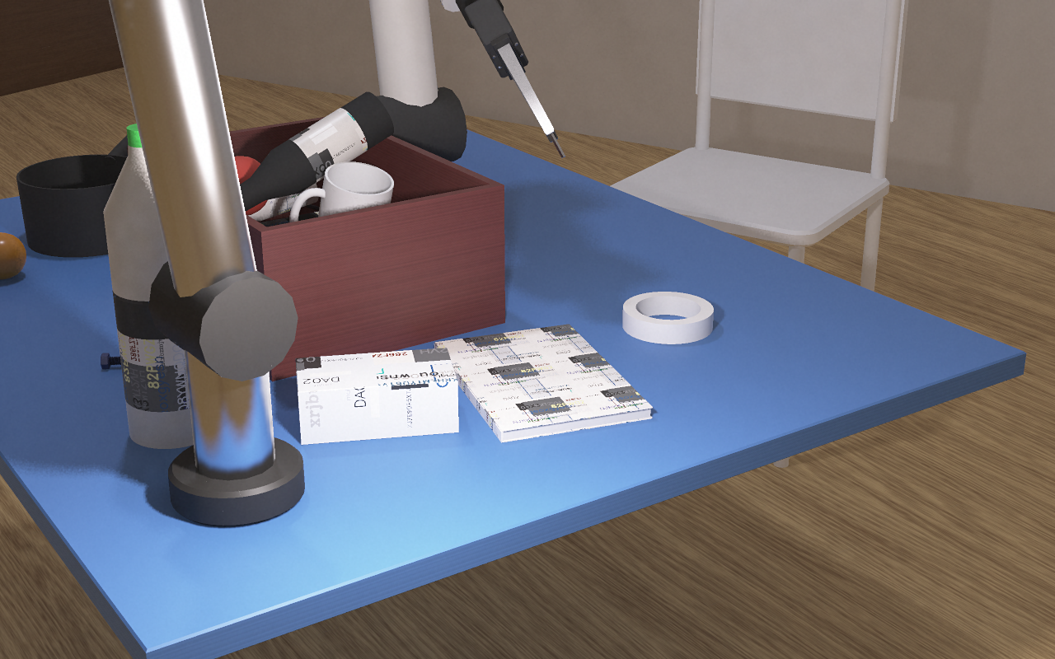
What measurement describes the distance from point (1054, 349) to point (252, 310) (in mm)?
2417

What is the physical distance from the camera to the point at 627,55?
471.6 centimetres

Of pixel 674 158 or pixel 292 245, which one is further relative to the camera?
pixel 674 158

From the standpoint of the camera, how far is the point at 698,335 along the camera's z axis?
167.3 cm

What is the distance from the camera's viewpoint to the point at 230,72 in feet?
18.79

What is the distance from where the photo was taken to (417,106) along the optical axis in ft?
6.44

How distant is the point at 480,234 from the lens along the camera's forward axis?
166.3cm

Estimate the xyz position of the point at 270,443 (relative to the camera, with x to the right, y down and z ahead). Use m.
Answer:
(-0.230, 0.102, 1.307)

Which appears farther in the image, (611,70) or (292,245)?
(611,70)

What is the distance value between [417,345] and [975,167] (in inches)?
116.09

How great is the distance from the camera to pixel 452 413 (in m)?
1.45

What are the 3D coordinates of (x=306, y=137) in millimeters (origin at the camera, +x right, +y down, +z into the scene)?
(-260, -225, 1712)

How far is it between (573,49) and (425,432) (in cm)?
353.7

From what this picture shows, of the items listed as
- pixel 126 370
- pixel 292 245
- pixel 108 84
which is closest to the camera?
pixel 126 370

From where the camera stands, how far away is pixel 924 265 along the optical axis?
3705 millimetres

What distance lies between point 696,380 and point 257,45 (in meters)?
4.36

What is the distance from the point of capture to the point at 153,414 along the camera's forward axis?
4.627ft
